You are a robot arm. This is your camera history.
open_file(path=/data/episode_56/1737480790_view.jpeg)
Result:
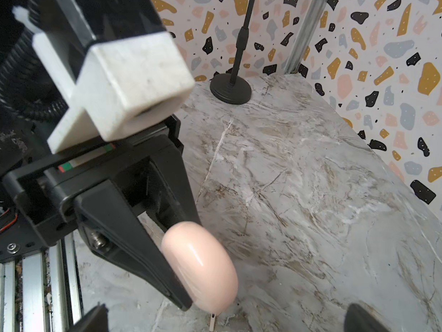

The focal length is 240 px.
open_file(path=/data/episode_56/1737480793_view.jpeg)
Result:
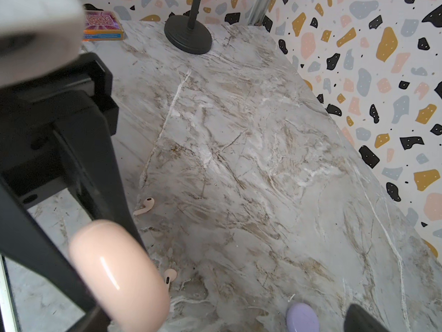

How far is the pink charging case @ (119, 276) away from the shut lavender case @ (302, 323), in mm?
331 millimeters or so.
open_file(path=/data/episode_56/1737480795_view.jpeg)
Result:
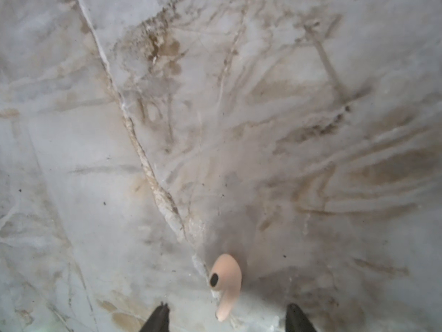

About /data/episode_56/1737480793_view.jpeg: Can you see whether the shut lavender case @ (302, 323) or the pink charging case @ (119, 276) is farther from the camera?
The shut lavender case lies farther out.
